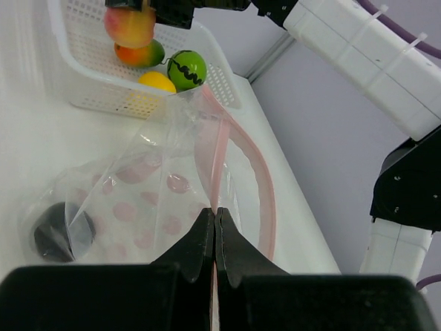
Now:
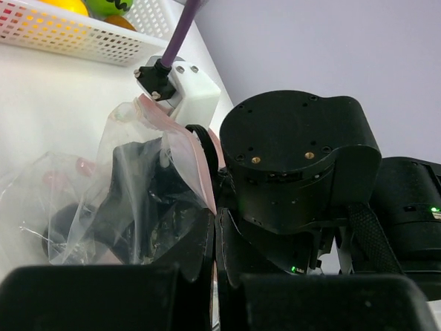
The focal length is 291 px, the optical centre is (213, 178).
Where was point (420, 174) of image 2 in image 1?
moved
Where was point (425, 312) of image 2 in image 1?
on the gripper
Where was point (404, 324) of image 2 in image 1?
on the gripper
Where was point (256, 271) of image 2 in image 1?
on the gripper
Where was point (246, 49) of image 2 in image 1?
[299, 111]
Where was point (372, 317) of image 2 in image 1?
on the gripper
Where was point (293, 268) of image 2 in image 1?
hidden
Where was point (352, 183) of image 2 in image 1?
moved
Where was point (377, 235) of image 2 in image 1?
moved
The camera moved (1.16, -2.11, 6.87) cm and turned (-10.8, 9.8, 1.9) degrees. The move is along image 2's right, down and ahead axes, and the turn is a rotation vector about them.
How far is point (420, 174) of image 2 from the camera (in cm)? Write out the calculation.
Match in image 1: it moved, so can't triangulate
Depth by eye ≈ 17.5 cm
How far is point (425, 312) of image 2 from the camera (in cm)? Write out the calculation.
Match in image 1: it moves with the camera, so can't triangulate
Depth by eye ≈ 3.1 cm
